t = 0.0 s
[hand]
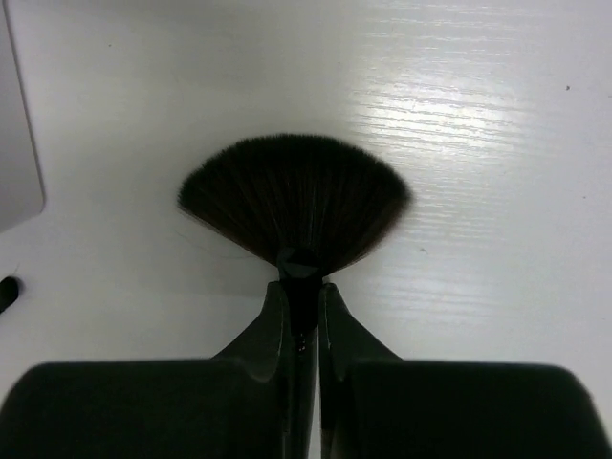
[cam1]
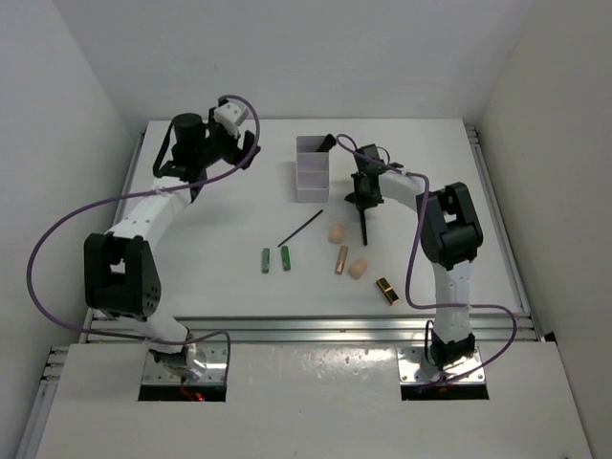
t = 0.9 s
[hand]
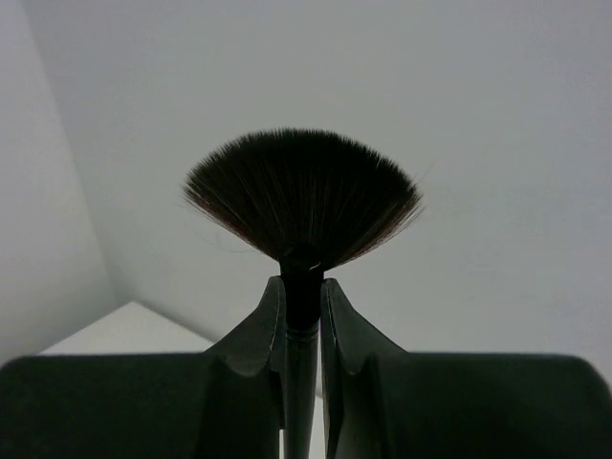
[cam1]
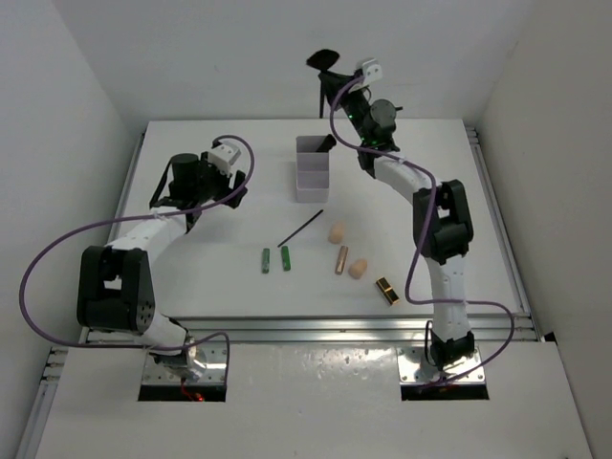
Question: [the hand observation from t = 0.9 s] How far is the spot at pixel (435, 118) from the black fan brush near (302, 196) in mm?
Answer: approx. 213 millimetres

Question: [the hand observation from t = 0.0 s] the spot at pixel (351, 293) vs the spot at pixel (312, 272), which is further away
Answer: the spot at pixel (351, 293)

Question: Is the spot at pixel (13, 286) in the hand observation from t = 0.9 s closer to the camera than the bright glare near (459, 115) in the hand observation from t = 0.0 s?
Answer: no

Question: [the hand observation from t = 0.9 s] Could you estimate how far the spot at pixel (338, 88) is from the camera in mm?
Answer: approx. 334 millimetres

